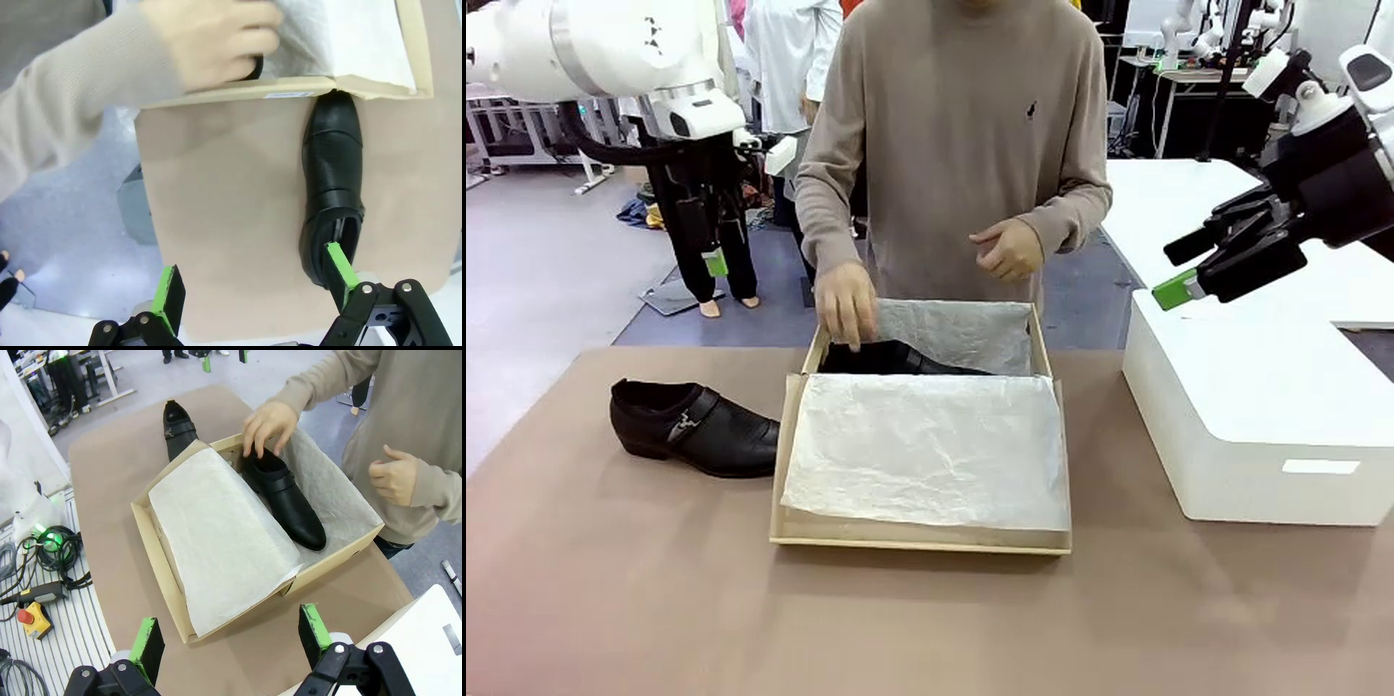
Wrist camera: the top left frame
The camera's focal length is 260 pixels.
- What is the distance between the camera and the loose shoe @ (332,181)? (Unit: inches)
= 12.0
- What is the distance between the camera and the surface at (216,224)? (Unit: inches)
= 15.3
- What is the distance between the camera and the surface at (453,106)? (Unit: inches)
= 13.1
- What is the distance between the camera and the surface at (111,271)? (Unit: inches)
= 55.5
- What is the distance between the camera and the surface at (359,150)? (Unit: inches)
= 12.9
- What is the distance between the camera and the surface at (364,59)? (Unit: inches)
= 9.3
